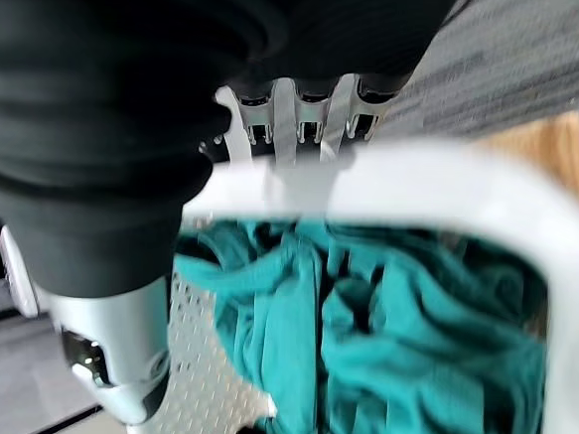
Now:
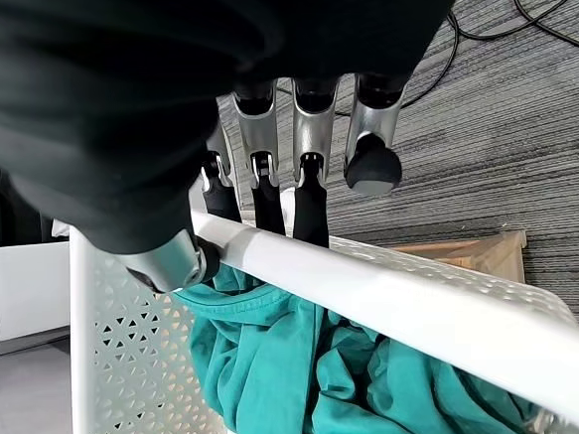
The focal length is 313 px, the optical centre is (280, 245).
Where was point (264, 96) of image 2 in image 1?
on the gripper
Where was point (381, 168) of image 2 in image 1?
moved
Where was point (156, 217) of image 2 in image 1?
on the gripper
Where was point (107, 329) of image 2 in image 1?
hidden
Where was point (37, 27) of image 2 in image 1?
on the gripper
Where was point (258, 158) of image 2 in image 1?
moved
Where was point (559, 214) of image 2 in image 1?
out of view
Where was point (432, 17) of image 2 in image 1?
on the gripper
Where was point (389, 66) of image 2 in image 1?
on the gripper
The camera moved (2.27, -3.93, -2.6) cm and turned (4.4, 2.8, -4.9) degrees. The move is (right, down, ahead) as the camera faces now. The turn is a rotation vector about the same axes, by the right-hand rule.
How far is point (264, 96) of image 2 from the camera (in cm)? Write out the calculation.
Match in image 1: it moves with the camera, so can't triangulate
Depth by eye ≈ 12.0 cm
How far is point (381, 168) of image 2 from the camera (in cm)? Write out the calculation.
Match in image 1: it moved, so can't triangulate
Depth by eye ≈ 10.9 cm
